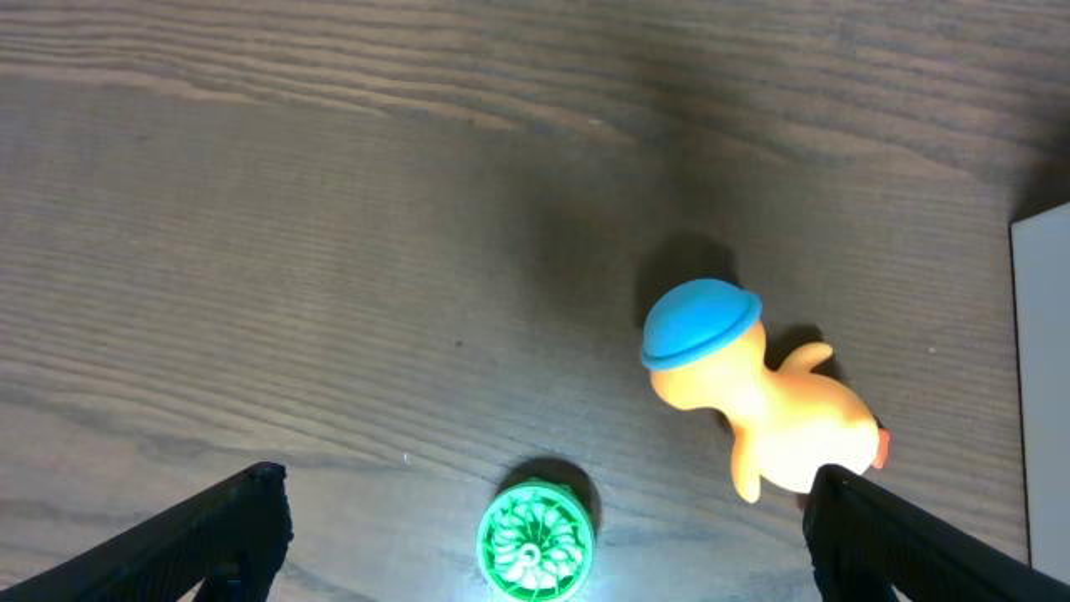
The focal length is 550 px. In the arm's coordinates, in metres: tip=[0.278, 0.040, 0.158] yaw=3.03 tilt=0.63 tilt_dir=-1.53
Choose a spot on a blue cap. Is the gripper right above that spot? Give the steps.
Blue cap: pixel (704, 315)
Going straight down, the gripper lands at: (576, 431)
Error right in the image ≈ 0.053 m
Error up in the image ≈ 0.048 m
Image right, in the arm's axes = (cos(yaw), sin(yaw)) = (cos(3.03), sin(3.03)) = (-0.994, 0.111)
Image up, in the arm's axes = (-sin(yaw), cos(yaw)) = (-0.111, -0.994)
Move = error right × image right + error up × image up = 0.053 × (-0.994, 0.111) + 0.048 × (-0.111, -0.994) = (-0.058, -0.042) m
Target = tip + move = (0.278, 0.040) + (-0.058, -0.042) = (0.220, -0.002) m
Distance to move = √((-0.058)² + (-0.042)²) = 0.072 m
Lined up (within 0.02 m)? 0.072 ≥ 0.02, so no
